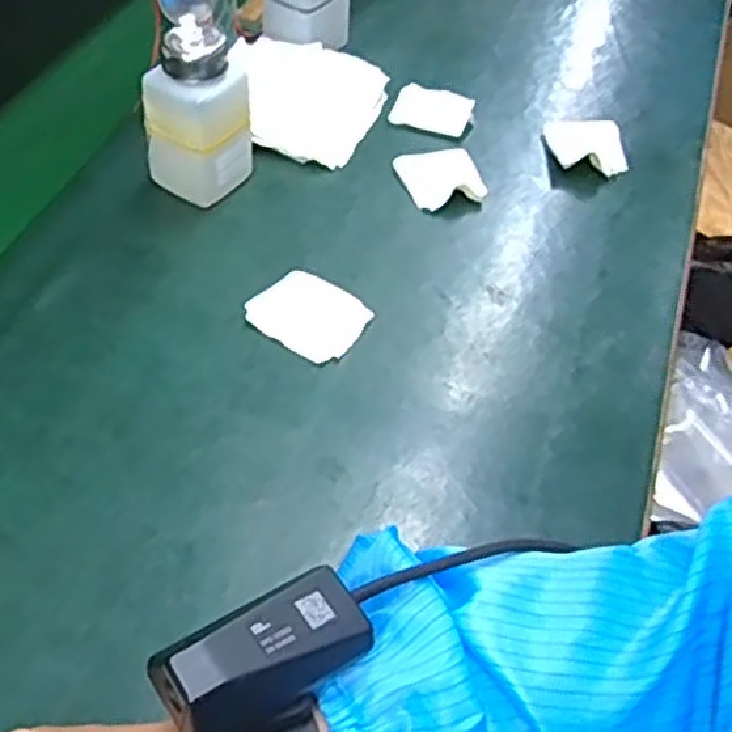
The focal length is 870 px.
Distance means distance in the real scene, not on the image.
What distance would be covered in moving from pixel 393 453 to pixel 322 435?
1.46 inches

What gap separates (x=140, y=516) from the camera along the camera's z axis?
40.5cm

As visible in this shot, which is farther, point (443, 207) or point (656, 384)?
point (443, 207)

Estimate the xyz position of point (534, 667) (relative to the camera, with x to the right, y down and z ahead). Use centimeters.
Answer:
(5.7, 10.5, 31.1)

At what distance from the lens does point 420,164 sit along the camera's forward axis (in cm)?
60.1

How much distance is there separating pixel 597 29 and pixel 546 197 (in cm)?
22.6

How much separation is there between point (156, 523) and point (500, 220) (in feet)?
0.992

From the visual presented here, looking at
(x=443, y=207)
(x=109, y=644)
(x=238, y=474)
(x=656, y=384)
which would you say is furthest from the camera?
(x=443, y=207)

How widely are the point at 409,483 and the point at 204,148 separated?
0.794 ft

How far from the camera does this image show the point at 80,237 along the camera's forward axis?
1.726 ft

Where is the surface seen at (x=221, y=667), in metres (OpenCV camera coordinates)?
(-0.044, 0.091, 0.259)

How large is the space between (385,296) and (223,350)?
0.338ft

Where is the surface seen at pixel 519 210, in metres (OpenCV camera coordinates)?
(0.096, -0.100, 0.581)

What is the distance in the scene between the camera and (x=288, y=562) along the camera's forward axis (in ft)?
1.301

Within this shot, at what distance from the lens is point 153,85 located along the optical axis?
0.510 meters

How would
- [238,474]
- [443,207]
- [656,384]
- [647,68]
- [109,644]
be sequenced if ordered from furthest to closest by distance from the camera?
[647,68]
[443,207]
[656,384]
[238,474]
[109,644]

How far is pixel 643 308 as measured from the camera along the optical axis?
0.528 m

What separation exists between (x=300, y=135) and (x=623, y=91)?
0.852 ft

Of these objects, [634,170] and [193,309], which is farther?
[634,170]

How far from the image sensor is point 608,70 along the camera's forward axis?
0.699 meters

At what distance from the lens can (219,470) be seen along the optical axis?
0.426 meters

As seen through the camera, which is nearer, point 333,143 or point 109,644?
point 109,644

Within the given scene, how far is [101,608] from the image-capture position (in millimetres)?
373
